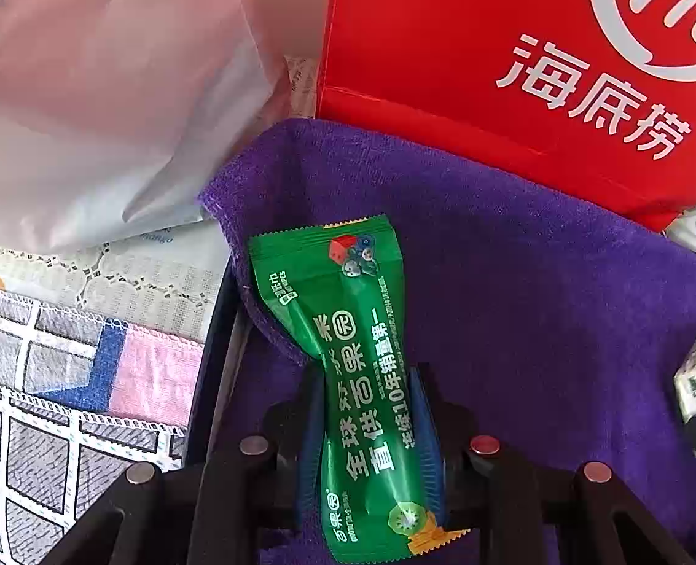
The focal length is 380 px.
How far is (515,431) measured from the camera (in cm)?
14.1

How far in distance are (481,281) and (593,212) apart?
71mm

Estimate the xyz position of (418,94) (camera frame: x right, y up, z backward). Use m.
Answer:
(0.027, 0.074, -0.134)

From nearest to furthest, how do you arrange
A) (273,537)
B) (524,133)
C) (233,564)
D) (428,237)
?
1. (233,564)
2. (273,537)
3. (524,133)
4. (428,237)

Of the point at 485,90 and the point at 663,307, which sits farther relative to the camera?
the point at 663,307

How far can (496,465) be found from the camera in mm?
68

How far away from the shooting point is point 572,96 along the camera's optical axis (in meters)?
0.114

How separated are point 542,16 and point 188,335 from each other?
0.176 meters

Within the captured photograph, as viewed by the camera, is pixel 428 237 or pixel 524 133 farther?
pixel 428 237

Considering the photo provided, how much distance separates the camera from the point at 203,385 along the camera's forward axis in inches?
4.21

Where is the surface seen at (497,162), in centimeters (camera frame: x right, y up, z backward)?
(6.7, 5.5, -15.6)

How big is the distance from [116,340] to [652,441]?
27.4cm

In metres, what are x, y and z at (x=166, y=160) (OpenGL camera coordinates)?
(-0.066, 0.043, -0.120)

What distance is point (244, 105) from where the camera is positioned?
138 millimetres

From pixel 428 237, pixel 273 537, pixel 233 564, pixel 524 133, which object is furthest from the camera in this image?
pixel 428 237

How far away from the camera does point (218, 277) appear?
154 millimetres

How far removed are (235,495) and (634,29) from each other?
17.6 centimetres

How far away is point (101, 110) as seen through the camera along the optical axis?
0.084 m

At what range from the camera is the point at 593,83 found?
0.106 meters

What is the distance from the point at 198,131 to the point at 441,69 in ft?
0.305

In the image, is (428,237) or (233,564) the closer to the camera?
(233,564)

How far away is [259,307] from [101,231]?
0.237 feet

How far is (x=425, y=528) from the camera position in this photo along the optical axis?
3.78 inches
